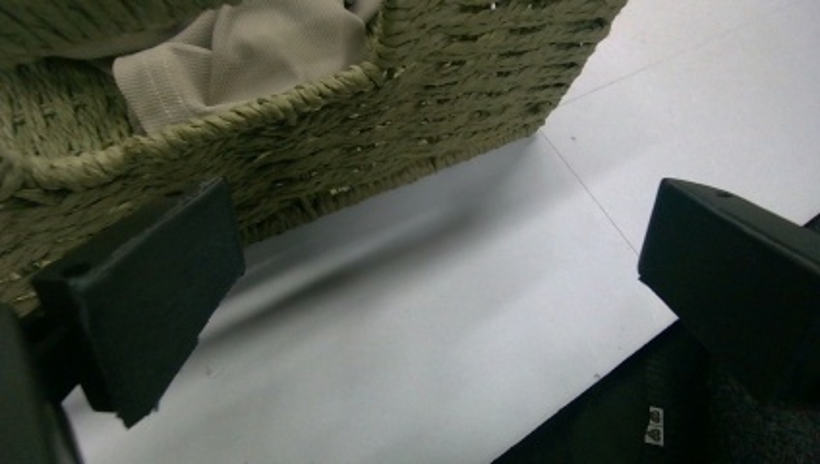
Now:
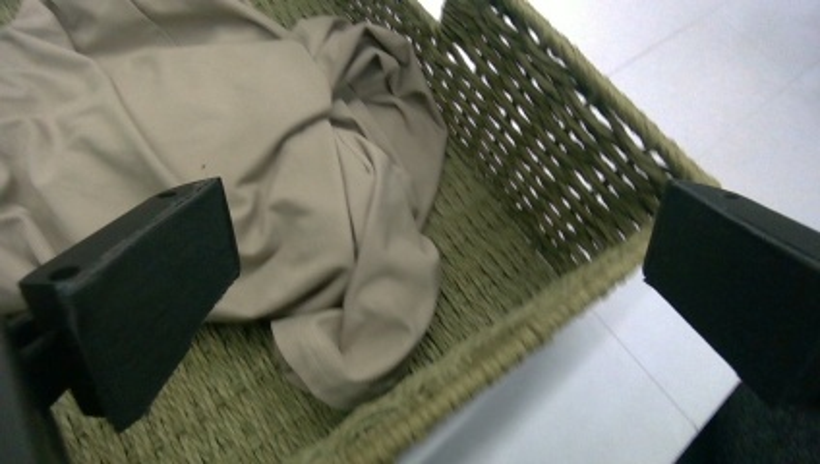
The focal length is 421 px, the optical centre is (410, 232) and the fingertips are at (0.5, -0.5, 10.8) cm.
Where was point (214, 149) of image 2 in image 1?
out of view
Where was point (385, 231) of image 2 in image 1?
out of view
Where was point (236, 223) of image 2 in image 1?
out of view
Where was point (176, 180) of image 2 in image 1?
out of view
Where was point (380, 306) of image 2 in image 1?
[262, 41]
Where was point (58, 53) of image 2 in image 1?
out of view
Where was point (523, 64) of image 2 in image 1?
out of view
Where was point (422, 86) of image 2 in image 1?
out of view
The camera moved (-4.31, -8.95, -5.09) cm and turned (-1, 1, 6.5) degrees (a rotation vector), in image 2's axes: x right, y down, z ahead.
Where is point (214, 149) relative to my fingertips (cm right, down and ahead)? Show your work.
Match in image 1: out of view, so can't triangulate
Estimated depth ≈ 20.4 cm
Right of the camera = (x - centre x) × depth / focal length = (214 - 410) × 20.4 / 421 = -9.5 cm
Down from the camera = (y - centre y) × depth / focal length = (149 - 232) × 20.4 / 421 = -4.0 cm
From the fingertips = (right, down, depth) - fingertips = (-9.5, -4.0, 20.4) - (0.5, -0.5, 10.8) = (-10.0, -3.5, 9.6) cm
Would the fingertips close on that exact spot? no
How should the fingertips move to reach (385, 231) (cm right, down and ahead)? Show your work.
Match in image 1: out of view, so can't triangulate
Estimated depth ≈ 18.9 cm
Right of the camera = (x - centre x) × depth / focal length = (385 - 410) × 18.9 / 421 = -1.1 cm
Down from the camera = (y - centre y) × depth / focal length = (231 - 232) × 18.9 / 421 = 0.0 cm
From the fingertips = (right, down, depth) - fingertips = (-1.1, 0.0, 18.9) - (0.5, -0.5, 10.8) = (-1.6, 0.5, 8.1) cm
Would the fingertips close on that exact spot? no
